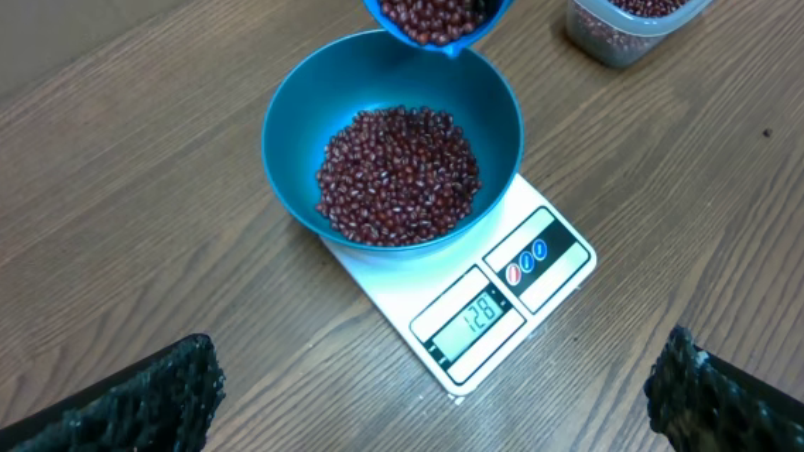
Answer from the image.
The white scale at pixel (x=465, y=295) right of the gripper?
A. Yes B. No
A.
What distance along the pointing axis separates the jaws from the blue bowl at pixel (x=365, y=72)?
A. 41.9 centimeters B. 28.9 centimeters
B.
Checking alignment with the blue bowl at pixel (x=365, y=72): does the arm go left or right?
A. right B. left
B.
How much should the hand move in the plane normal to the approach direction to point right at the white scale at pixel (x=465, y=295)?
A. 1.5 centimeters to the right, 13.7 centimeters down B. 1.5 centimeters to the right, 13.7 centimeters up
A.
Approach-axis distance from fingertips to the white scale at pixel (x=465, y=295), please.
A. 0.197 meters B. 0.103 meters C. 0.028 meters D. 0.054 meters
A.
